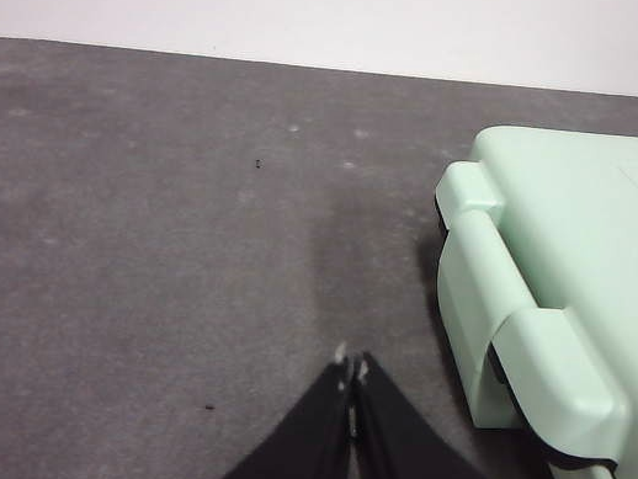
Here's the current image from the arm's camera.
which nearer pixel (506, 384) or pixel (40, 289): Pixel (506, 384).
sensor-to-grill plate located at (602, 299) distance: 20.2 cm.
distance from pixel (40, 289) to the grill plate located at (602, 299): 27.5 cm.
estimated depth of pixel (286, 421): 9.1 cm.
distance from pixel (450, 219) to pixel (506, 384): 10.2 cm.
camera-to-pixel (115, 299) distance: 30.7 cm.
